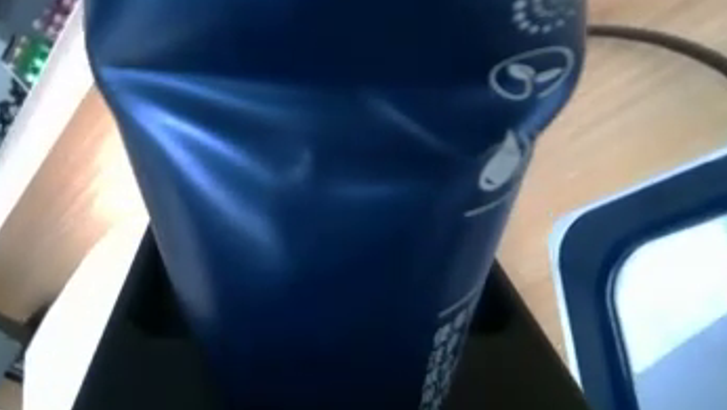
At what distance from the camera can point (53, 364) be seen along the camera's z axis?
1.166 feet

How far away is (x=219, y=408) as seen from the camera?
0.227 ft

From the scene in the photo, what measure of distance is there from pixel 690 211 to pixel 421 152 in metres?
0.130

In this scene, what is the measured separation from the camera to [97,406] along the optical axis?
69mm

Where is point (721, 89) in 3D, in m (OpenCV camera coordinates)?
(0.117, -0.039, 0.250)

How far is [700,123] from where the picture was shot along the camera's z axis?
0.251 metres

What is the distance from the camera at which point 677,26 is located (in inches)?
10.77

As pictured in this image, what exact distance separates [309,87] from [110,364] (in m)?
0.042

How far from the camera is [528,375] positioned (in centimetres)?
7.8

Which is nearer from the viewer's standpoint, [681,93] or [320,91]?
[320,91]

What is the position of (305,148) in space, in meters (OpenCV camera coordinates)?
(-0.004, -0.004, 0.051)

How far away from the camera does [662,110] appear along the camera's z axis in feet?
0.867

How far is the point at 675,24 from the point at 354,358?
0.255m

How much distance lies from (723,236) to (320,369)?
0.398 feet

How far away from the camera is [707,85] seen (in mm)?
255

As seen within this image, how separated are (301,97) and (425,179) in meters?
0.011

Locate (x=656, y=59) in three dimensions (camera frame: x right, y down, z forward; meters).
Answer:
(0.107, -0.055, 0.275)

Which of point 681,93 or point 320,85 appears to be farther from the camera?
point 681,93

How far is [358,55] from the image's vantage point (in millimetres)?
49

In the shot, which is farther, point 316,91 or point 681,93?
point 681,93

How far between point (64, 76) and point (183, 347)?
347 millimetres
